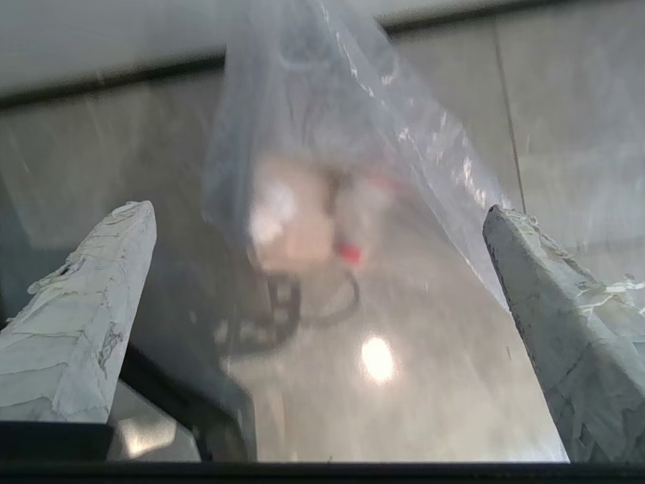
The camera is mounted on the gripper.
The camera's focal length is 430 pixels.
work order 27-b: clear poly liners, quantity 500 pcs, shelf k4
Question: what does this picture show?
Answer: a clear plastic bag with some blurry items in or behind it, seen between two gripper fingers wrapped in worn white tape.

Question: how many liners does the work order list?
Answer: it lists 500 pcs.

Question: Depth reading at the spot at (x=222, y=417)? Report lengths in cm. Format: JSON
Answer: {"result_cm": 54.9}

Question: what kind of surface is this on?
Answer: a shiny grey tiled floor

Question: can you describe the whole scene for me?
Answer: two gripper fingers covered in ragged white tape reach in from the left and right, with a see-through plastic bag between them. blurry tan, white and red shapes show through the plastic, along with something dark and looped. the grey floor below is glossy and reflects a bright spot of light.

